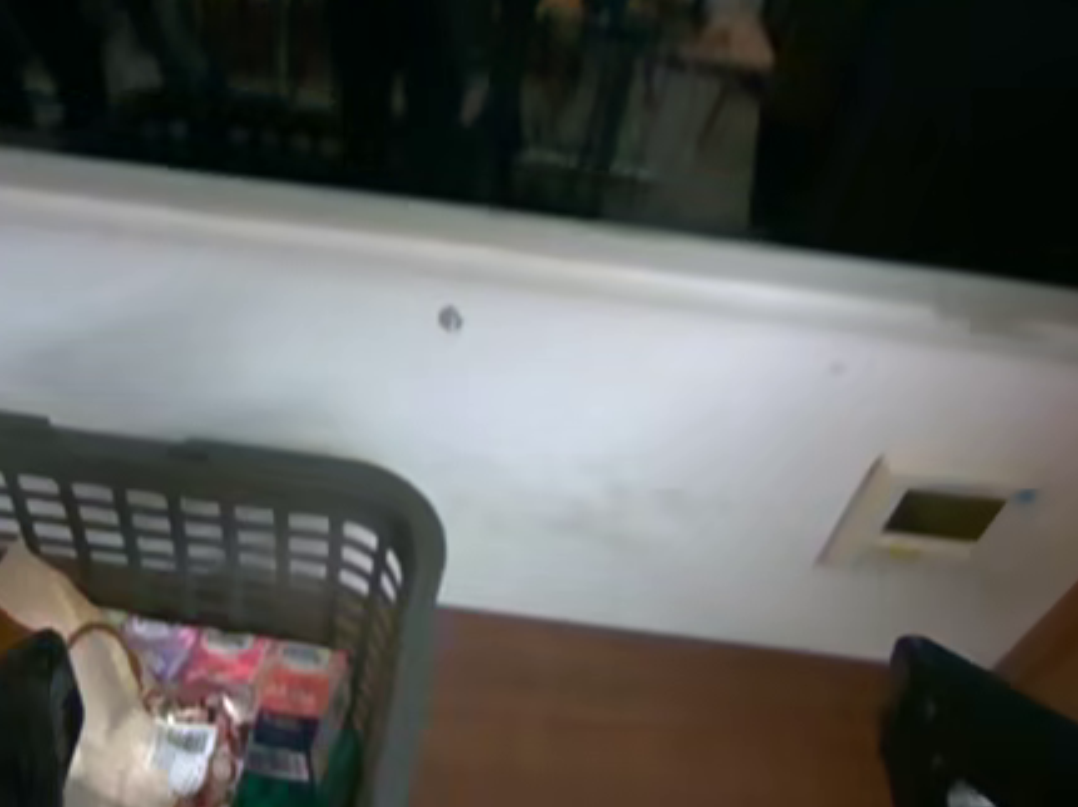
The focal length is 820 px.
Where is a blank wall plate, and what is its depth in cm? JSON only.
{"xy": [936, 512], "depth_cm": 65.4}
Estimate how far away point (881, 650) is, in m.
0.780
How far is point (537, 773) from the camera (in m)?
0.665
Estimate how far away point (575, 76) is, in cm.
49.6
